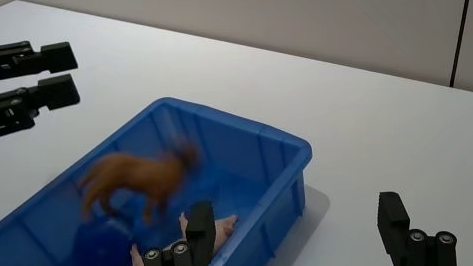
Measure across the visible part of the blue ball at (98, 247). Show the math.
Physical span ≈ 4.6 cm
Opposite edges: (74, 244), (129, 252)
Span in pixels = sqrt((129 - 74)^2 + (252 - 244)^2) = 56 px
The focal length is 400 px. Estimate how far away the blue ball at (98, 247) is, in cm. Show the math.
Distance = focal length * physical span / span in pixels = 400 * 4.6 / 56 = 32.9 cm
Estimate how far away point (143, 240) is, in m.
0.350
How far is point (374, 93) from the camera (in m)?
0.488
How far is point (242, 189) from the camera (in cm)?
38.6
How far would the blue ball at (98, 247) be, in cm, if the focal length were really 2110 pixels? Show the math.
Distance = focal length * physical span / span in pixels = 2110 * 4.6 / 56 = 173.3 cm
